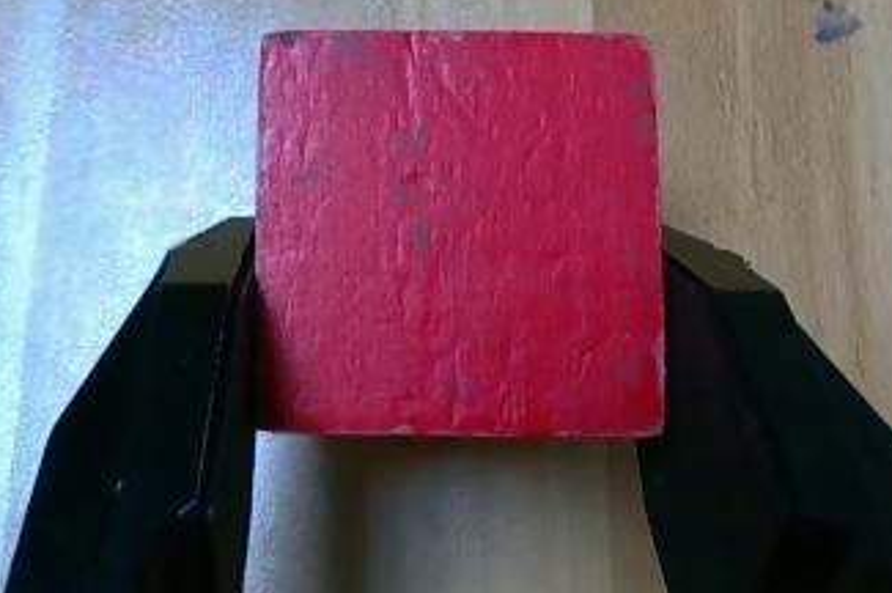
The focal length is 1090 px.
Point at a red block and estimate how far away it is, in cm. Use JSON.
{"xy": [456, 179], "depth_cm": 10.7}
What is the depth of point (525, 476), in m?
0.144
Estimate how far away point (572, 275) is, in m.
0.105
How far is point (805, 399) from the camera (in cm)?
9.1
